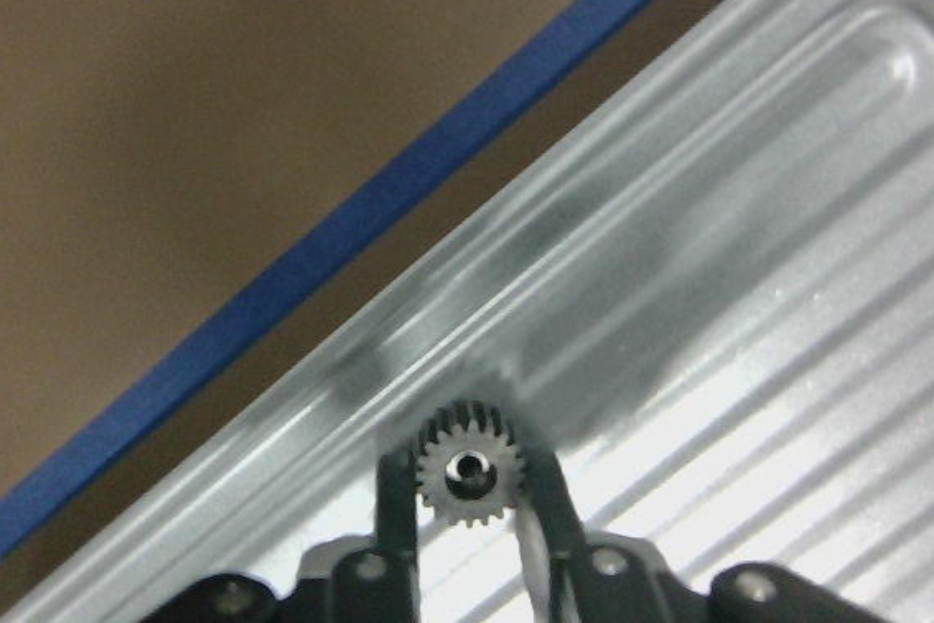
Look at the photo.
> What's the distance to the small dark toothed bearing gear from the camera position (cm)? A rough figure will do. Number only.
15
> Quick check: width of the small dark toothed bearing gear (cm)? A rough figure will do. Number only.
2
